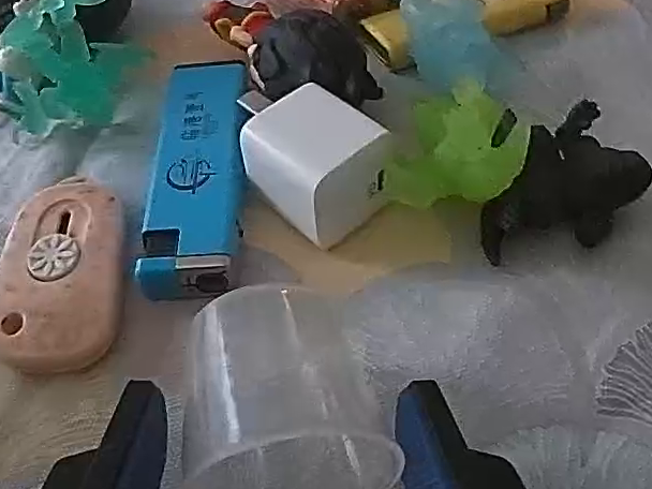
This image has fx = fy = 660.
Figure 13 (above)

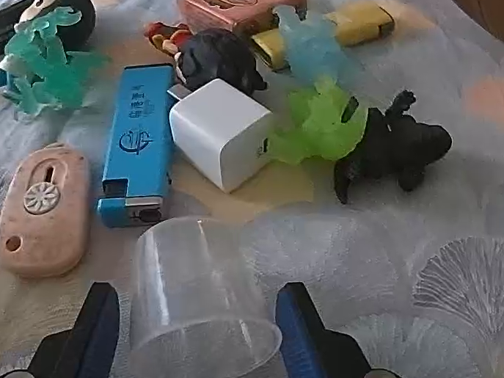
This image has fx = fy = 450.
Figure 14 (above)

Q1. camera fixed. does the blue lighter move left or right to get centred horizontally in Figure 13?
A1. Right.

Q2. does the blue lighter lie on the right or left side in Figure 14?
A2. Left.

